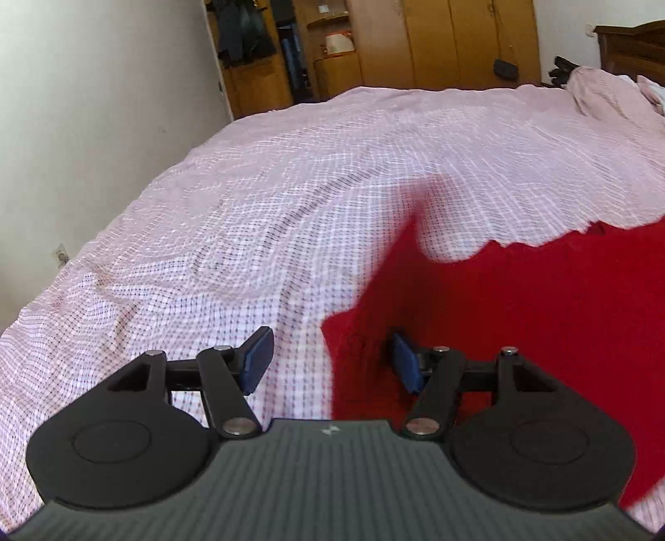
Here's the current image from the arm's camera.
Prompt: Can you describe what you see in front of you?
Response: A red piece of fabric lies on a bed with a pink and white checked cover, with wooden cupboards behind it and your black and grey gripper in the foreground.

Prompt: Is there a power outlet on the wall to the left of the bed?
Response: Yes, there is.

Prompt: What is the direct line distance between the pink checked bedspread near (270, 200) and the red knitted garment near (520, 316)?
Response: 33.8 centimeters.

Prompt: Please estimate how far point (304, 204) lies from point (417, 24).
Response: 243.6 centimeters.

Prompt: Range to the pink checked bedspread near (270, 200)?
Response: 41.6 centimeters.

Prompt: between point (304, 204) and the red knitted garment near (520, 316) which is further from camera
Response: Point (304, 204).

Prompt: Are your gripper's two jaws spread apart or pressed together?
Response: Spread apart

